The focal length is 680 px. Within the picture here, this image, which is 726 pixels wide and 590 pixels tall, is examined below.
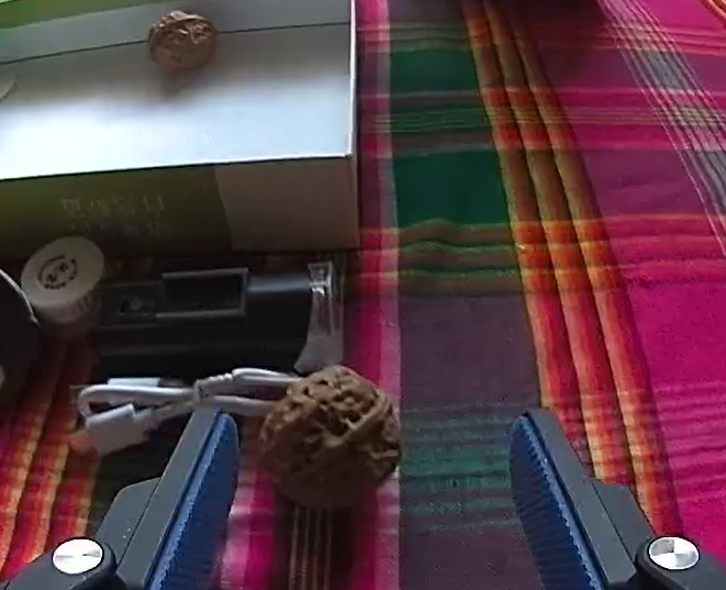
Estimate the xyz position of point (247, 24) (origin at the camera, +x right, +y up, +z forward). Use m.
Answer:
(-0.054, 0.124, 0.291)

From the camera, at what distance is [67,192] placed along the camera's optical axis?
18.3 cm

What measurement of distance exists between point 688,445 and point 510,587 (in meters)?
0.06

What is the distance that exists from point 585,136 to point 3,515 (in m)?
0.23

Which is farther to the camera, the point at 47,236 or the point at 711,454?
the point at 47,236

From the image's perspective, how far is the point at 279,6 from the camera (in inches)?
11.22

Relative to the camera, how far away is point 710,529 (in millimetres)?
139

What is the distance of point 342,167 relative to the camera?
7.02 inches

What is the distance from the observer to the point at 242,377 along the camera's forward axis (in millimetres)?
159

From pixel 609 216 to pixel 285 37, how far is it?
0.17m

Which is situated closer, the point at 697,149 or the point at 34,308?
the point at 34,308

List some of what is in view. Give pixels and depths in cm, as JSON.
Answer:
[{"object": "worktop", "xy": [703, 199], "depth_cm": 21.1}]

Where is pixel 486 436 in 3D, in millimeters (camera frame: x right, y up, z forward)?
(30, -35, 162)

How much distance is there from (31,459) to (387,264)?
11.6 centimetres

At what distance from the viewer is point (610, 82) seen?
25.9cm

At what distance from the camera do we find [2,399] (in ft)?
0.55

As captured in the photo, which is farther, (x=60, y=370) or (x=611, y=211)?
(x=611, y=211)

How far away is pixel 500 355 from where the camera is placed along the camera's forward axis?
17.7 cm
